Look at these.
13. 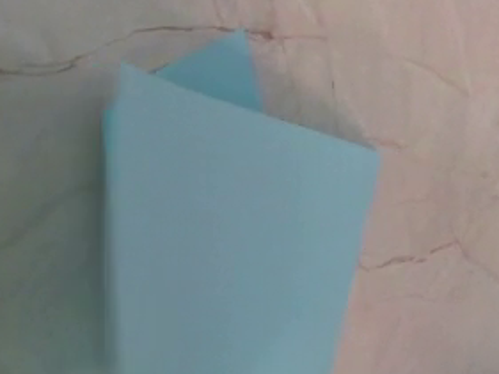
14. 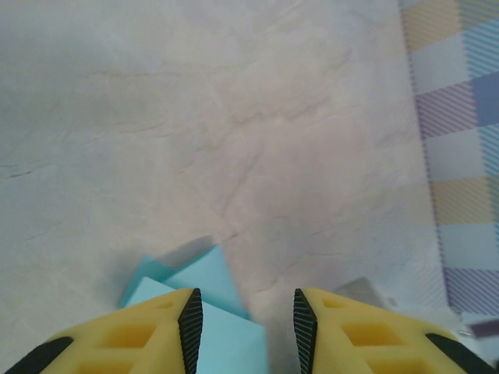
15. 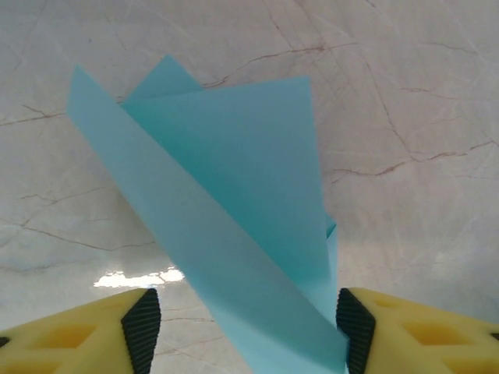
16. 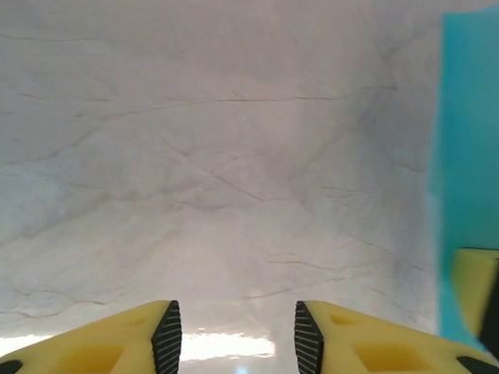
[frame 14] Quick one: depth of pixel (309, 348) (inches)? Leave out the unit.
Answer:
3
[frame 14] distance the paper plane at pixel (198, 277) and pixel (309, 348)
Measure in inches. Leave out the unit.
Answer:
5
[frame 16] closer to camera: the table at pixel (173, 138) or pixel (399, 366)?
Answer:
pixel (399, 366)
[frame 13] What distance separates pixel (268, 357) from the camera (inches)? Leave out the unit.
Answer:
6
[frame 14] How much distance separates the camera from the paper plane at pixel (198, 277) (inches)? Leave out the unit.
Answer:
7
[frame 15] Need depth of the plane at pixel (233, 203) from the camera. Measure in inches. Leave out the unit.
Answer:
4
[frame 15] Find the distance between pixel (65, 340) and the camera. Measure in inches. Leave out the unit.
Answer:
3
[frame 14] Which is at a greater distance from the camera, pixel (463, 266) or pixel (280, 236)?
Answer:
pixel (463, 266)
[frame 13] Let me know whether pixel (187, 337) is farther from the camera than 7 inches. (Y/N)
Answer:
N
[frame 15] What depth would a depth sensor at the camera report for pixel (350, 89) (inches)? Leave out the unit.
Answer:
4
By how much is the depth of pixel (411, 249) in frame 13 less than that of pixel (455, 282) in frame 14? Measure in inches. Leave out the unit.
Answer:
17
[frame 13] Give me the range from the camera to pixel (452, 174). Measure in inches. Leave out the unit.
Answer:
7
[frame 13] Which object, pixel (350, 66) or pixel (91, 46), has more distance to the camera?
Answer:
pixel (350, 66)
